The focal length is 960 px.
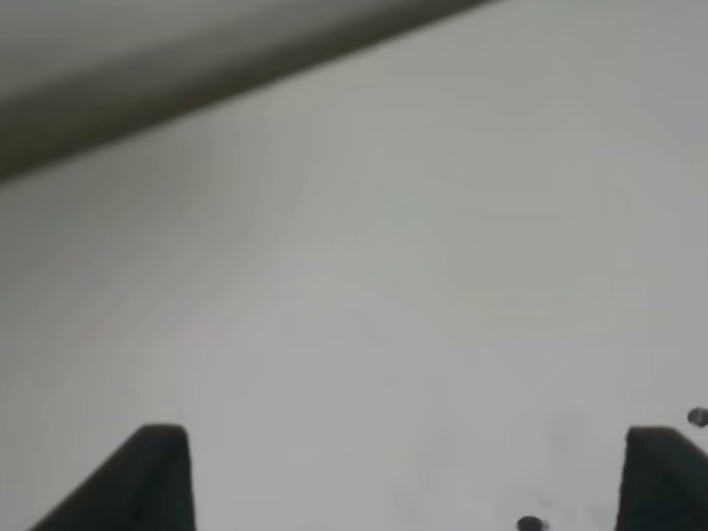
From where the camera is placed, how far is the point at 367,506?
1.081 feet

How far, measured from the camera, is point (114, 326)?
0.339m

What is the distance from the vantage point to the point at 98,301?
0.342m

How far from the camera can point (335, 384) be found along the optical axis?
1.124 feet

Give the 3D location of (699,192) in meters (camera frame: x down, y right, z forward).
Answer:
(-0.031, 0.146, 0.403)

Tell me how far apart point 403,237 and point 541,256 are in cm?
5.6

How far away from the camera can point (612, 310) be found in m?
0.373

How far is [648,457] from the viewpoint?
0.110 meters

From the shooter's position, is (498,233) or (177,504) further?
(498,233)

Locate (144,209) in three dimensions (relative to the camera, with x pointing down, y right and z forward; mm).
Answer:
(-21, -77, 358)

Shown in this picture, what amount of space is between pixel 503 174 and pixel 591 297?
0.199 ft

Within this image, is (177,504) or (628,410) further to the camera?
(628,410)

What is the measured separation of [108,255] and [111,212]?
0.017 m

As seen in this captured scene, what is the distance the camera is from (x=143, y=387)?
0.333 m

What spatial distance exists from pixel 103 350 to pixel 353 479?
97 mm

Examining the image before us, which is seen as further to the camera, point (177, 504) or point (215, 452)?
point (215, 452)

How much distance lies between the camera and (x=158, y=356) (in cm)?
33.7

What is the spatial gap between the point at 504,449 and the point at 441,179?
0.354 ft

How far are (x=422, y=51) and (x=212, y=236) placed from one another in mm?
124

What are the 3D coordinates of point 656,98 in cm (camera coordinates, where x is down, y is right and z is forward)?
(-7.3, 13.3, 41.7)

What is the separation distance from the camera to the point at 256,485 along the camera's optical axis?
0.325 m
